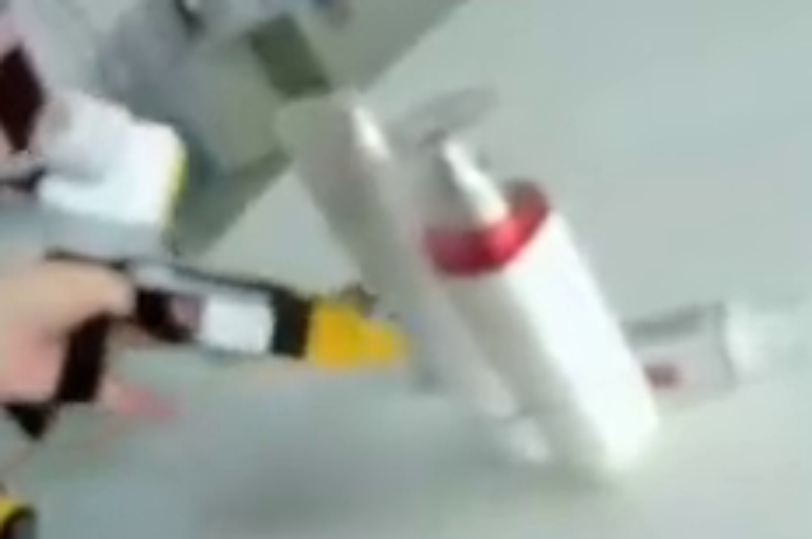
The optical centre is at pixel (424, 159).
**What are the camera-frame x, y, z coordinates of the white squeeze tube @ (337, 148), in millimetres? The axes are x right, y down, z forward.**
(-45, -14, 257)

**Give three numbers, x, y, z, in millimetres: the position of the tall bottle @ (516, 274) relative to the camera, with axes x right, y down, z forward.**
(16, 28, 239)

